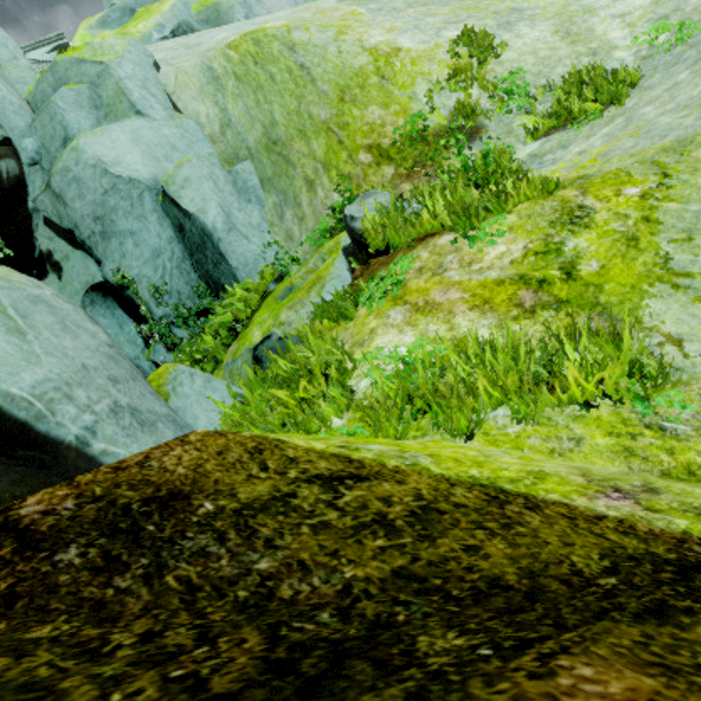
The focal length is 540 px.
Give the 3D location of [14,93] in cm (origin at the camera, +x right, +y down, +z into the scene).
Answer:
(-665, -509, 960)

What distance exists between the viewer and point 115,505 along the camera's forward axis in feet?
4.47

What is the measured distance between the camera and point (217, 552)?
4.18 ft

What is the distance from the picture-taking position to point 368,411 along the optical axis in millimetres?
3226

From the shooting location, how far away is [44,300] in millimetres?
3688

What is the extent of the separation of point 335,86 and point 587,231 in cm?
648

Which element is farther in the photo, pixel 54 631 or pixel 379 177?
pixel 379 177

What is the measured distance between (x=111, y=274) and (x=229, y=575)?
9.96 meters

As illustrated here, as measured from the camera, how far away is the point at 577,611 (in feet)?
4.03

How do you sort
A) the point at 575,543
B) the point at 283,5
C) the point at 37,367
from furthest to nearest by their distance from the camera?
1. the point at 283,5
2. the point at 37,367
3. the point at 575,543

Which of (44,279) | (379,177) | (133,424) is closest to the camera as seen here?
(133,424)

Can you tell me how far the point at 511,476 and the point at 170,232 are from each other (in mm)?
9107

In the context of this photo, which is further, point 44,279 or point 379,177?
point 44,279

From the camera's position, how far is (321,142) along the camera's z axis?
938cm

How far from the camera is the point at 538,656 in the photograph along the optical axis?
40.3 inches

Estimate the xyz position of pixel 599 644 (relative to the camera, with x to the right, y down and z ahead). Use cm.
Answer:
(45, 54, 109)

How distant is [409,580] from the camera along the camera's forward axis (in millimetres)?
1296

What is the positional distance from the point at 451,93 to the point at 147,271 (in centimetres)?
623

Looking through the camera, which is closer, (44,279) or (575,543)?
(575,543)

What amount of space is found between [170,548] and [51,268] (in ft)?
36.3

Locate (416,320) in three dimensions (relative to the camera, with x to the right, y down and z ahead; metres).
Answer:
(0.49, -0.25, 4.30)

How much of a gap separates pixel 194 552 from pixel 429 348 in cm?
296

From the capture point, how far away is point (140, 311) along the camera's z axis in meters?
10.7
